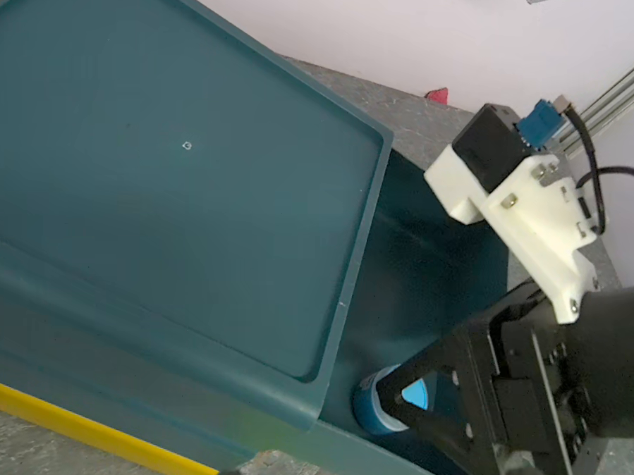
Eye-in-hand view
Prompt: Less than 400 mm between the lens and the spot at (119,80)? Write 1 for yes and 0 for no.
Response: 1

Prompt: I'm wondering how far the spot at (577,329) is from the spot at (82,82). Measure in mm.
Response: 238

Prompt: distance camera the spot at (577,329)
Measure in mm.
Response: 176

Prompt: I'd like the distance from the camera to the spot at (247,97). Measure in mm.
Response: 271

